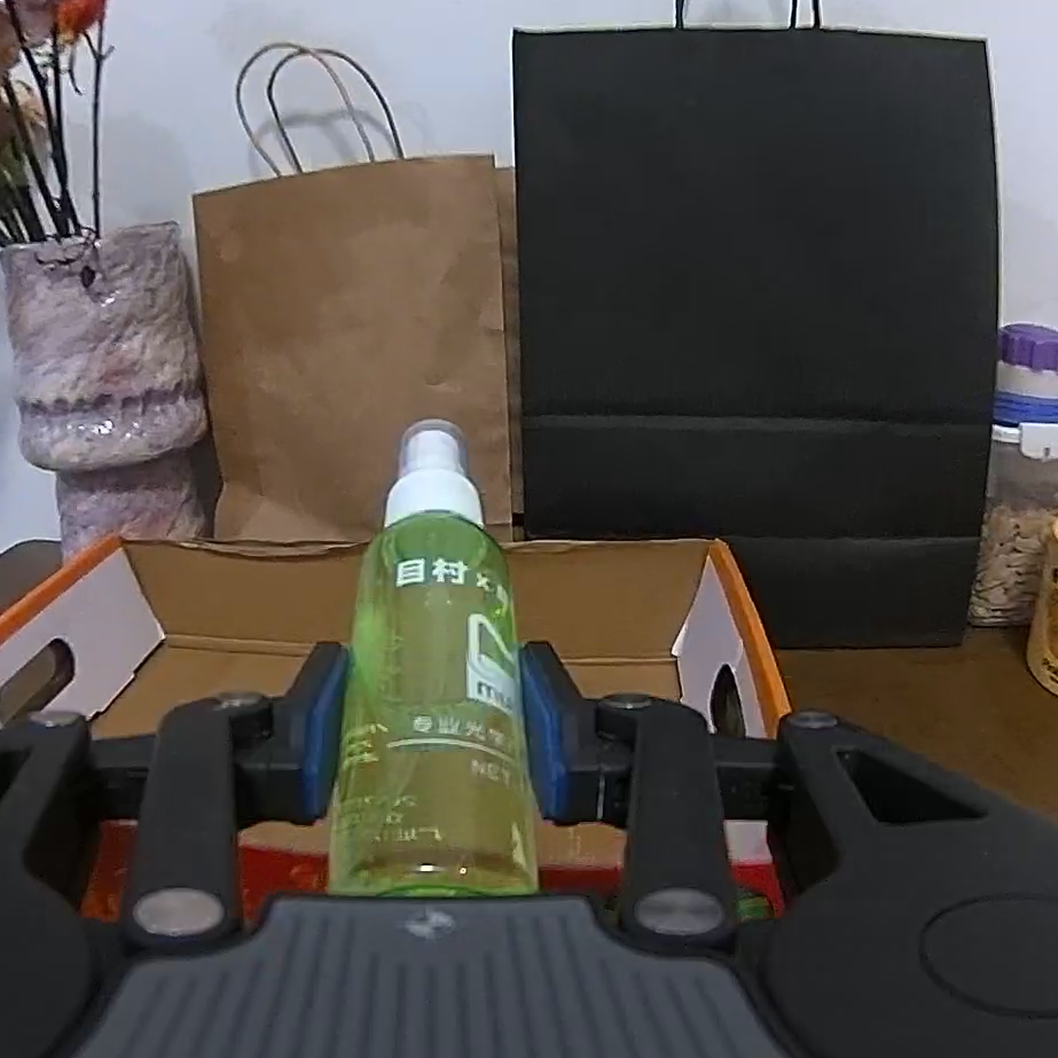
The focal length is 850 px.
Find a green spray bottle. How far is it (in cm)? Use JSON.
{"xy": [433, 809], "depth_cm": 10.6}
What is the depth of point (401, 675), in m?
0.127
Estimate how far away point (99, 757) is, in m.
0.089
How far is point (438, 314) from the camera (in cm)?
49.0
